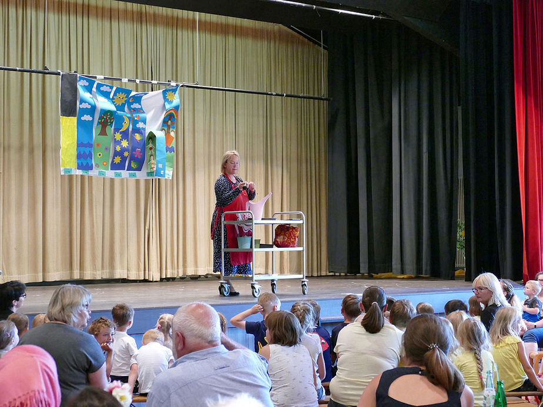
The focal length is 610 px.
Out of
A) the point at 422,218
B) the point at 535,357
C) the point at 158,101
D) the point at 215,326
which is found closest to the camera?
the point at 215,326

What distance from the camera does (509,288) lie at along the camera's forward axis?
441 centimetres

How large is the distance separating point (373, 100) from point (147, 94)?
3.23 meters

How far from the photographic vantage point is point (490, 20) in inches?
280

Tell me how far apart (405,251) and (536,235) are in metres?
1.83

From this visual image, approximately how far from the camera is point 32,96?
7484mm

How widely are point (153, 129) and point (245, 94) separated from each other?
247cm

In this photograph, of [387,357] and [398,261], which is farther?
[398,261]

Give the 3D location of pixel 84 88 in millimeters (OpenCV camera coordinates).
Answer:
(-1932, -1187, 6352)

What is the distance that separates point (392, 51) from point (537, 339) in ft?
15.7

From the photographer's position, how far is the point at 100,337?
3.10 meters

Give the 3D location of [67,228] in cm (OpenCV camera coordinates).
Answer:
(-253, 31, 763)

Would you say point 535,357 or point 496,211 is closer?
point 535,357

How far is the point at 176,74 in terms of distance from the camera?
27.6ft

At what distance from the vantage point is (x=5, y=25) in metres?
7.33

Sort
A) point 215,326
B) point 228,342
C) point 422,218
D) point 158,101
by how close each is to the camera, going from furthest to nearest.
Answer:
point 422,218 > point 158,101 > point 228,342 > point 215,326

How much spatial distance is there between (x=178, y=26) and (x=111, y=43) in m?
0.98

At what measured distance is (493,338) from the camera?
11.2 ft

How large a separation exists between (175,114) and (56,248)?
2.31 metres

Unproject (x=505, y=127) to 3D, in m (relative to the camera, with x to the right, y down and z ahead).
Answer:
(2.60, -0.84, 6.83)

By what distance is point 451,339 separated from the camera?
2.02 m

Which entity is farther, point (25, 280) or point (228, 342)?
point (25, 280)

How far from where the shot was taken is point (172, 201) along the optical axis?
8.33 metres
